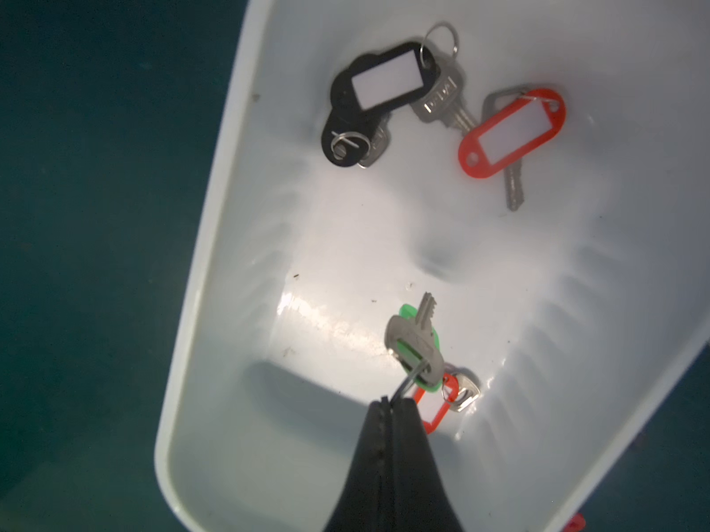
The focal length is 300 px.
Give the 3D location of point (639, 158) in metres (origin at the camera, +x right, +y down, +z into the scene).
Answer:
(0.124, -0.044, 0.119)

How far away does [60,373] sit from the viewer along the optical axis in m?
0.208

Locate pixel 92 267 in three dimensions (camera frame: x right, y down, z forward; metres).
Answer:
(-0.150, 0.001, 0.184)

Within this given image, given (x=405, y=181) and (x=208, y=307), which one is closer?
(x=208, y=307)

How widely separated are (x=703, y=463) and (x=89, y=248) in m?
0.390

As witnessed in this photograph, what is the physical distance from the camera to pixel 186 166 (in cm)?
16.1

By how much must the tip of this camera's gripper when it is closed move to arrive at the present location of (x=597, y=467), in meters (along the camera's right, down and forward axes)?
(0.084, 0.023, 0.012)

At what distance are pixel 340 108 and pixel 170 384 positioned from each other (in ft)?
0.390

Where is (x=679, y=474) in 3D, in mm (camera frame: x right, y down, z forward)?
(209, 125, 179)

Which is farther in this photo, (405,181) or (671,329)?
(405,181)

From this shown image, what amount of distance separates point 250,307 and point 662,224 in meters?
0.181

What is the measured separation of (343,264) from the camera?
160mm

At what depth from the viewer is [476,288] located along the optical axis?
0.156 metres

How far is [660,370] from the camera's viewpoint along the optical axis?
0.097 m

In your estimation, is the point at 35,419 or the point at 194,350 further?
the point at 35,419

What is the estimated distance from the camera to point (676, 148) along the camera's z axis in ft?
0.342

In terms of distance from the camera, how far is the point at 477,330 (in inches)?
6.42

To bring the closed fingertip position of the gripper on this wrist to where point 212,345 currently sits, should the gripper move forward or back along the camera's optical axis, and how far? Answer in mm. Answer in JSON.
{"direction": "forward", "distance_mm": 24}

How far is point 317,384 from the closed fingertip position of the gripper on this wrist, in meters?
0.094

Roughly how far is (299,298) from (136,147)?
11.0 centimetres

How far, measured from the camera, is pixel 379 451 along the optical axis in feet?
0.253

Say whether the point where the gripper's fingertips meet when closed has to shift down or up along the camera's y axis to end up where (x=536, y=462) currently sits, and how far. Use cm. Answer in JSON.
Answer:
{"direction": "down", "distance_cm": 3.7}

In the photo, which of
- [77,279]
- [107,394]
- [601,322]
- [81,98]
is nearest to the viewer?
[601,322]

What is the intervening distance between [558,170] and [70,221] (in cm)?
25.8

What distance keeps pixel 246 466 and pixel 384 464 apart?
0.110 m

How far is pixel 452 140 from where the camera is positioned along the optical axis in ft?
0.448

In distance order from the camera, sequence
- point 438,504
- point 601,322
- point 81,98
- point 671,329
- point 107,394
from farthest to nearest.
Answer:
point 107,394
point 81,98
point 601,322
point 671,329
point 438,504
